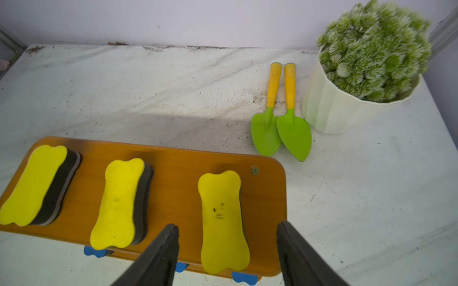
### gripper aperture needed for the yellow eraser seen at 225,253, in m? Return JSON.
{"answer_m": 0.032}

### What's farther from the viewpoint: the yellow eraser seen at 225,253 or the potted plant? Return JSON.
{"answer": "potted plant"}

### Could you tell me how far apart the potted plant seen at 376,45 and the white plant pot seen at 333,110 really are, in m? Return JSON.
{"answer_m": 0.089}

